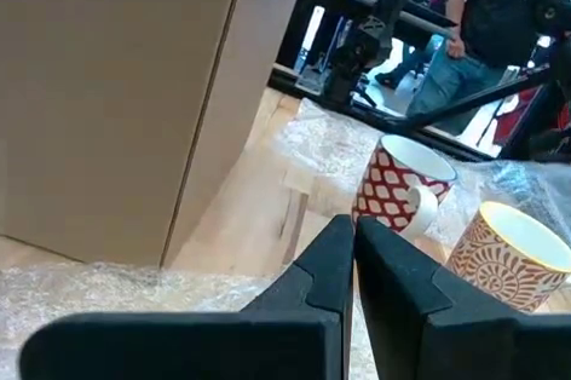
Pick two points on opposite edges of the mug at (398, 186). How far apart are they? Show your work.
Physical span: about 7.3 cm
Edge pixels: (364, 173), (438, 202)
Apparent span = sqrt((438 - 364)^2 + (202 - 173)^2) = 79 px
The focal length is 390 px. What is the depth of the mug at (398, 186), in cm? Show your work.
Depth = focal length * physical span / apparent span = 390 * 7.3 / 79 = 36.0 cm
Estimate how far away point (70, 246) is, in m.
0.243
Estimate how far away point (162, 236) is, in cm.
23.6
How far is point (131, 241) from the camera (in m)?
0.234
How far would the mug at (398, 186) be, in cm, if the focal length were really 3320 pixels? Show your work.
Depth = focal length * physical span / apparent span = 3320 * 7.3 / 79 = 306.8 cm
